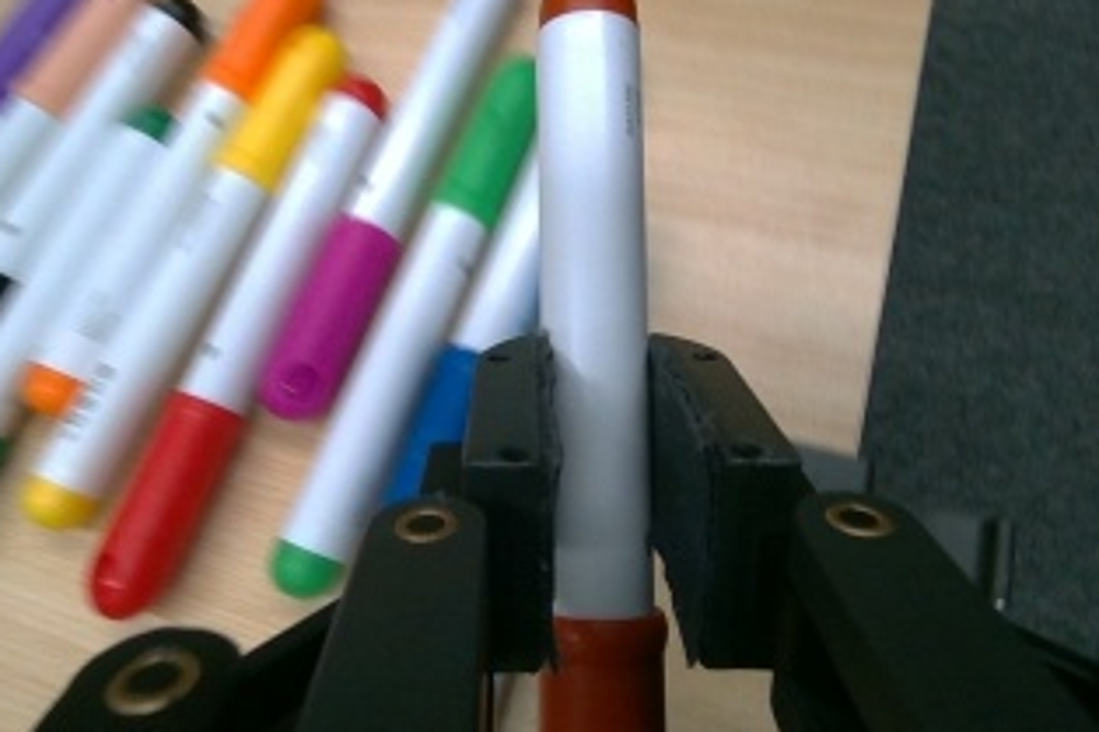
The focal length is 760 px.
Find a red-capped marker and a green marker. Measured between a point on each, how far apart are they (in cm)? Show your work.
Red-capped marker: pixel (204, 418), depth: about 16.4 cm
Green marker: pixel (348, 474), depth: about 15.8 cm
Gap in the image plane: about 3.4 cm
Depth gap = 16.4 - 15.8 = 0.6 cm
Total distance = sqrt(gap in the image plane^2 + depth gap^2) = sqrt(3.4^2 + 0.6^2) = 3.5 cm
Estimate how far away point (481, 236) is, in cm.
17.5
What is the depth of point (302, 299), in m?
0.17
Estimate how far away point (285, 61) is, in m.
0.19
